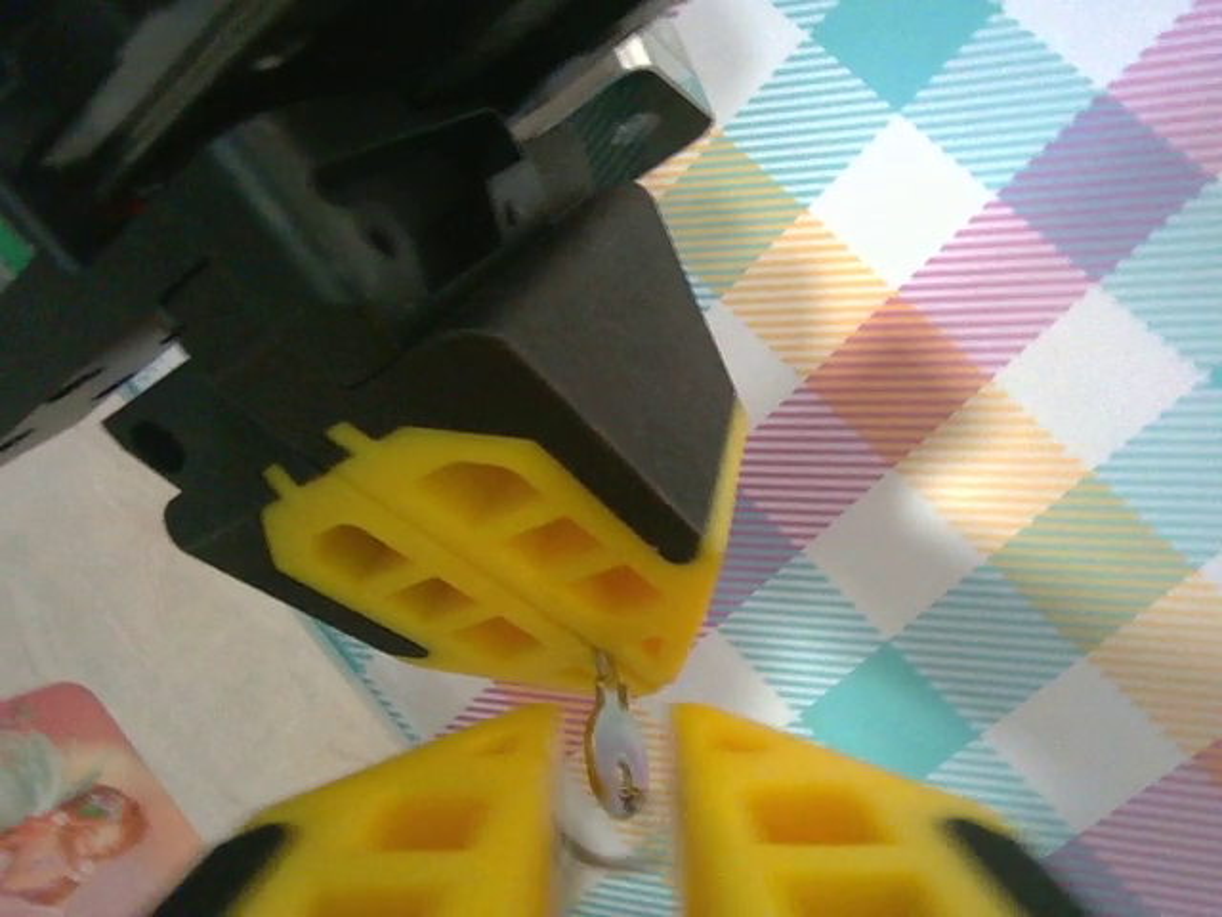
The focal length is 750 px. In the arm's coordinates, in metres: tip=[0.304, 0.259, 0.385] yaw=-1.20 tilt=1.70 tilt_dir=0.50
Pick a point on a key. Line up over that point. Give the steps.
Key: pixel (615, 742)
Spot straight below the gripper: (600, 756)
Gap right in the image ≈ 0.001 m
Gap up in the image ≈ 0.004 m
Image right, in the arm's axes = (cos(yaw), sin(yaw)) = (cos(-1.20), sin(-1.20)) = (0.362, -0.932)
Image up, in the arm's axes = (-sin(yaw), cos(yaw)) = (0.932, 0.362)
Move = gap right * image right + gap up * image up = 0.001 * (0.362, -0.932) + 0.004 * (0.932, 0.362) = (0.004, 0.001) m
Target = tip + move = (0.304, 0.259) + (0.004, 0.001) = (0.308, 0.260) m
Length of the move = sqrt(0.004^2 + 0.001^2) = 0.004 m
Already lined up (within 0.02 m)? 0.004 < 0.02, so yes
